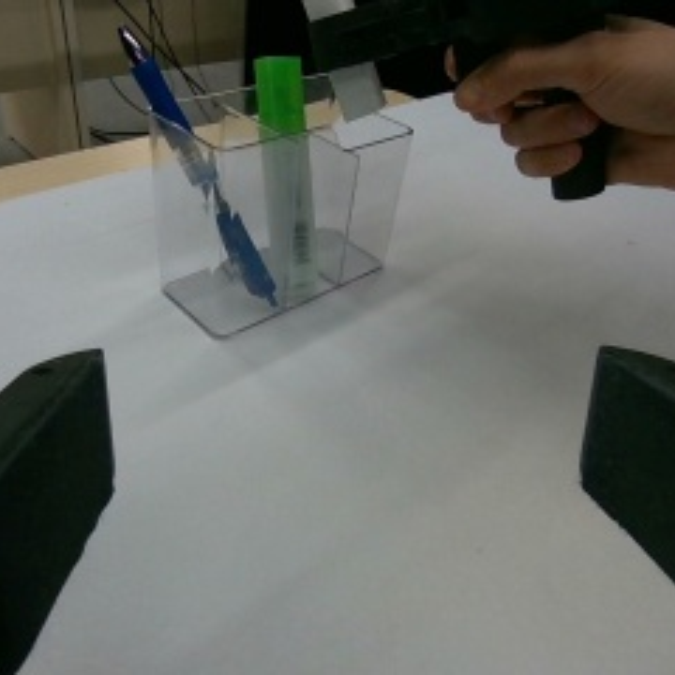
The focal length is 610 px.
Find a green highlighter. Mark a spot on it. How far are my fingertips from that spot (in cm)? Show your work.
Where the fingertips would meet: pixel (352, 378), depth ≈ 11.4 cm
Green highlighter: pixel (277, 68), depth ≈ 29.9 cm
Forward = object depth − fingertip depth = 29.9 − 11.4 = 18.5 cm
Right of the fingertips ≈ -2.1 cm
Down from the fingertips ≈ -14.0 cm
Total distance = √(forward² + right² + down²) = √(18.5² + (-2.1)² + (-14.0)²) = 23.3 cm
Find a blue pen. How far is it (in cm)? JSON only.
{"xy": [198, 167], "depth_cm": 26.3}
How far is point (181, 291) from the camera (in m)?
0.32
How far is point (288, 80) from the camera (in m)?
0.30
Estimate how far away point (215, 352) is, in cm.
30.5
